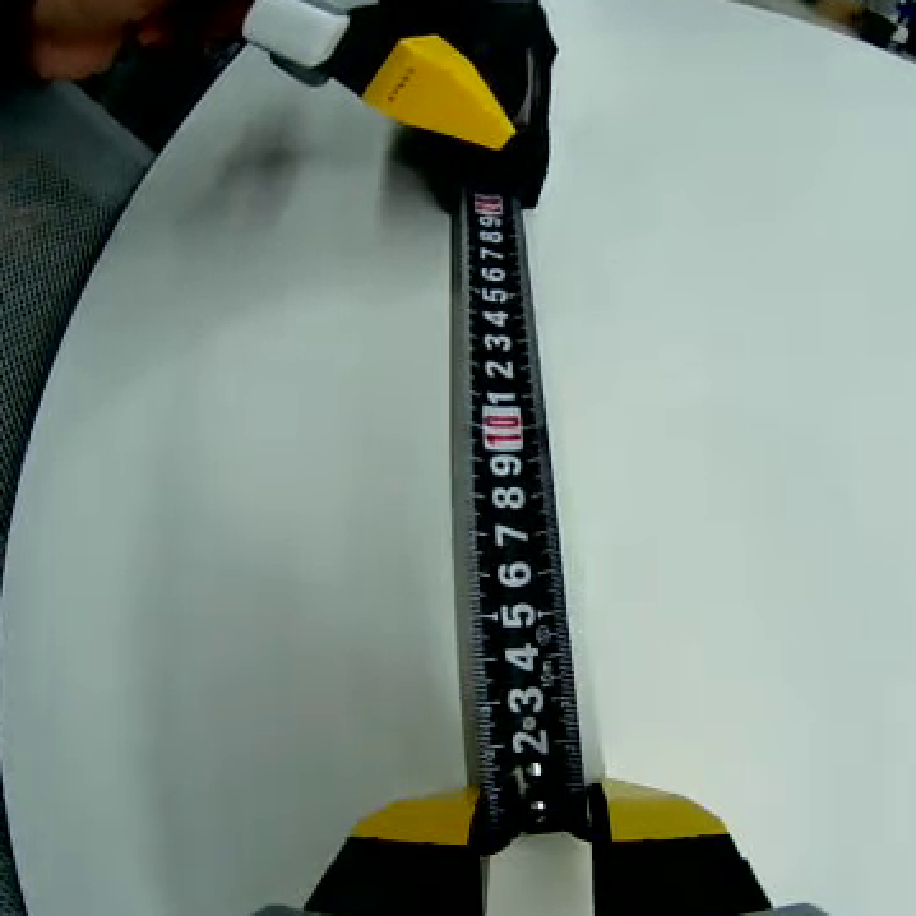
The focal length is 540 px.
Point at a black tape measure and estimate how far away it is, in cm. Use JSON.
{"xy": [519, 657], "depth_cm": 12.2}
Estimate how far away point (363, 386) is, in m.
0.159
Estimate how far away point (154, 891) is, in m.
0.110
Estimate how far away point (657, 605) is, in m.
0.140
